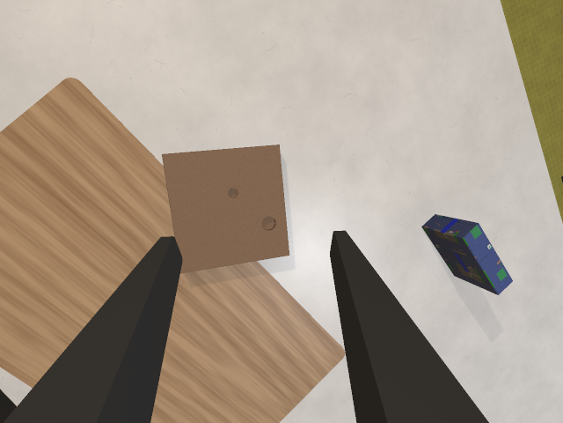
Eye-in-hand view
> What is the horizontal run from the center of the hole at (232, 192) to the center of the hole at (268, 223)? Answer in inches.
1.7
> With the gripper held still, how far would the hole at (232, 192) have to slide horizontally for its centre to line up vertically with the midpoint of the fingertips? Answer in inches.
0.5
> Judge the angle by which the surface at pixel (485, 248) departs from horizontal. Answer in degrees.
0
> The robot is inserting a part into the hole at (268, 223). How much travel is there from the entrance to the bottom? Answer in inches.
0.2
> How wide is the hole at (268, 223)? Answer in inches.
0.5
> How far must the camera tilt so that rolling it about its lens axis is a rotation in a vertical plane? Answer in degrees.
74
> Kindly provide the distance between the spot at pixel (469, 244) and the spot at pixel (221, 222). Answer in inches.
9.3
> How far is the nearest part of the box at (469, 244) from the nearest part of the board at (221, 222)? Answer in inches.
6.2
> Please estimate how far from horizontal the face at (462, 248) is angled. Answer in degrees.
90
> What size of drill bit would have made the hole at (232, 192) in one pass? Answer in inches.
0.3
